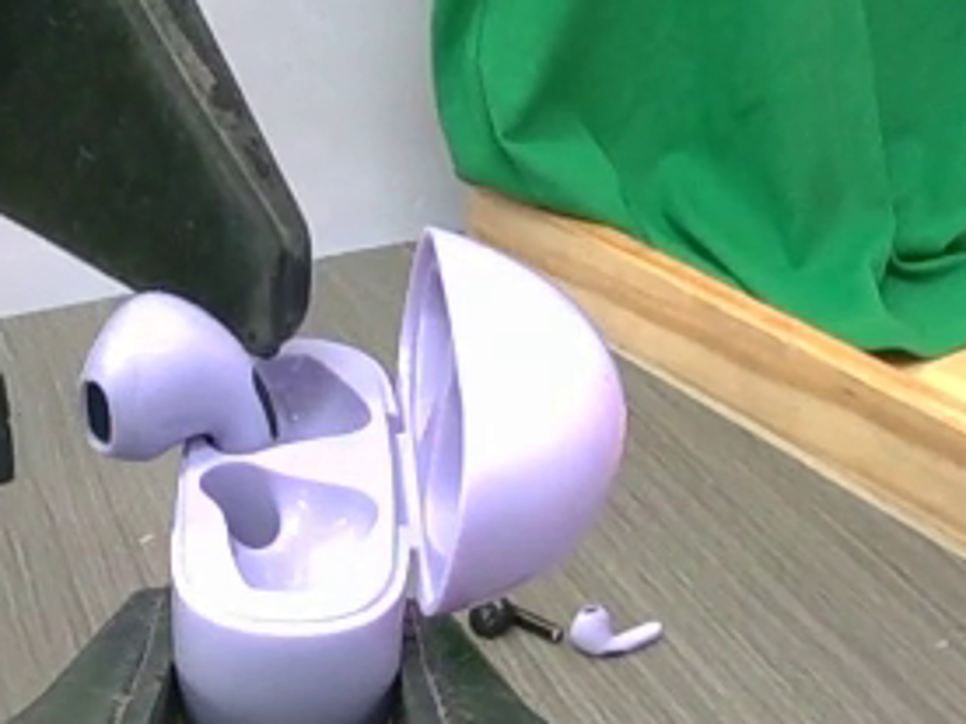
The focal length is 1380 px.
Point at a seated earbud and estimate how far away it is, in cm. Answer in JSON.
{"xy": [173, 382], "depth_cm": 12.5}
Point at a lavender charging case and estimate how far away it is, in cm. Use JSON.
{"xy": [446, 480], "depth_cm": 11.4}
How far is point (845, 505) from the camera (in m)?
0.537
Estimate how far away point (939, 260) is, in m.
0.670
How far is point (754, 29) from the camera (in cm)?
63.5
